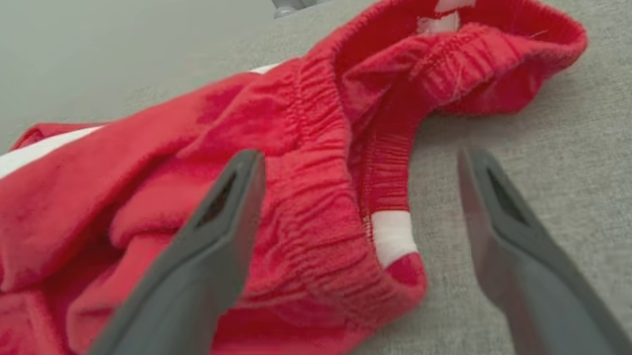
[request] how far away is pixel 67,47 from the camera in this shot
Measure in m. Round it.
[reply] Maybe 0.76 m.
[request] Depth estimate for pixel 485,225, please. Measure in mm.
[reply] 85 mm.
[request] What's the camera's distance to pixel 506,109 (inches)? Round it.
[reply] It's about 7 in away.
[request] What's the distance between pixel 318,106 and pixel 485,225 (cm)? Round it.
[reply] Straight line: 7 cm.
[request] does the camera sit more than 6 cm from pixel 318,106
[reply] yes
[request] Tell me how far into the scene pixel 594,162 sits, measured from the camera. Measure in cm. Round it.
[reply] Estimated at 16 cm.
